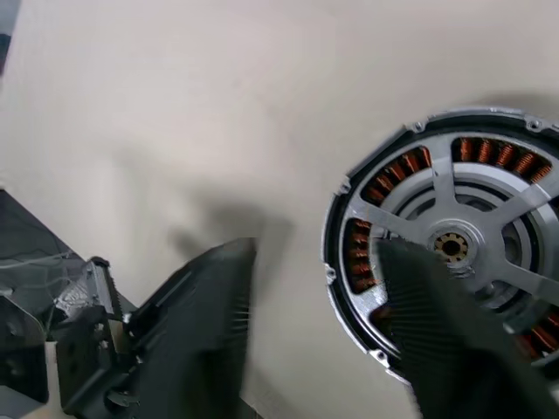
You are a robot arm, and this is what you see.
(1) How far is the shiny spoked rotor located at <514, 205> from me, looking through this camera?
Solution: Around 10.0cm
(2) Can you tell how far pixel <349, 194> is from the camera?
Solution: Around 12.0cm
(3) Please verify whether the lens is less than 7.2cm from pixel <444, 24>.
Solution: No
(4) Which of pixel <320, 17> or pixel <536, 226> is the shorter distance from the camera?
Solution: Pixel <536, 226>
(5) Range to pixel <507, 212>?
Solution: Around 10.1cm
